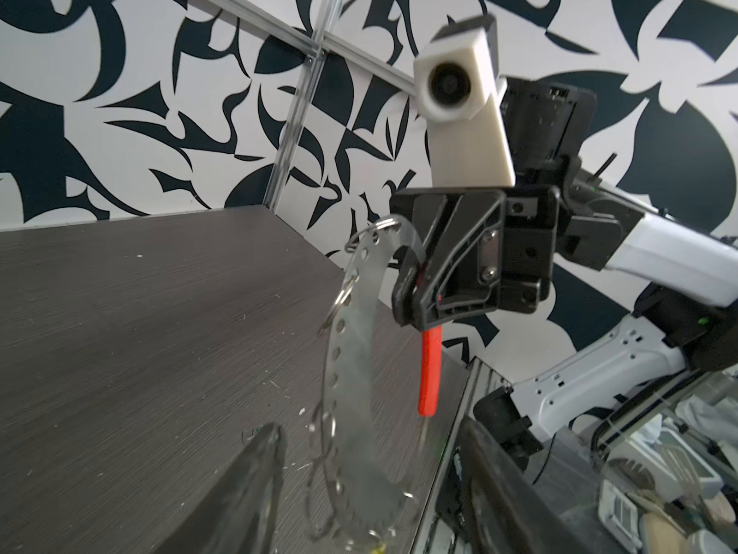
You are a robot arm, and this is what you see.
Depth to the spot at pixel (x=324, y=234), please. Approx. 915 mm.
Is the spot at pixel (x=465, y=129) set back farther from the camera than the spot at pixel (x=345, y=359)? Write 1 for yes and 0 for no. 1
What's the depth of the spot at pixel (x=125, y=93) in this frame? Approx. 523 mm.
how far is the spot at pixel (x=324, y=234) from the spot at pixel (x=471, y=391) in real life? Approx. 550 mm.
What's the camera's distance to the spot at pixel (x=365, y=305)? Approx. 109 mm.
